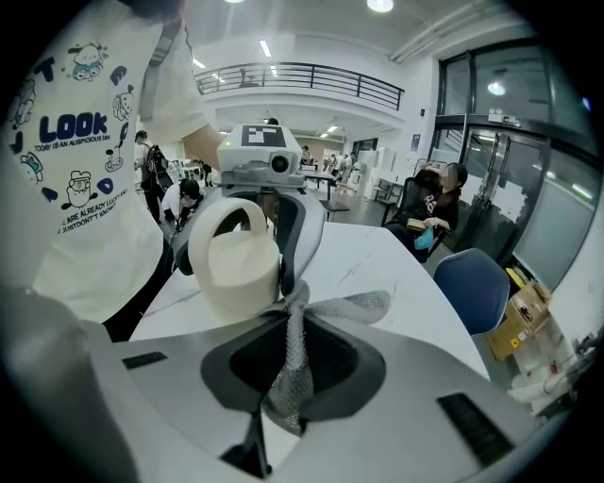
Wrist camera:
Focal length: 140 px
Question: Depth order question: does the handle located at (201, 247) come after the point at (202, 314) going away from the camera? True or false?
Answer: false

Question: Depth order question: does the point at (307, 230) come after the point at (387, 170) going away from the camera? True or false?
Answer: false

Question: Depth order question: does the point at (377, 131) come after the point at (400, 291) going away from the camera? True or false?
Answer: true

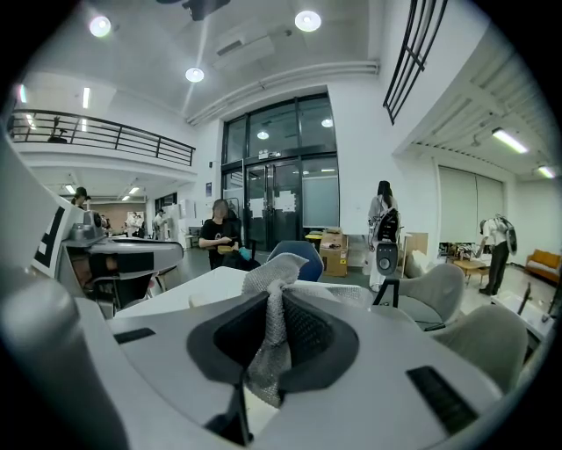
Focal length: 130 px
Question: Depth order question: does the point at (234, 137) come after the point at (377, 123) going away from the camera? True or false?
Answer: true

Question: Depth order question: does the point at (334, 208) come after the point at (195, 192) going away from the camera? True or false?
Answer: false

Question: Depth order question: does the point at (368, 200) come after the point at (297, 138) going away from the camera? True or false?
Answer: false

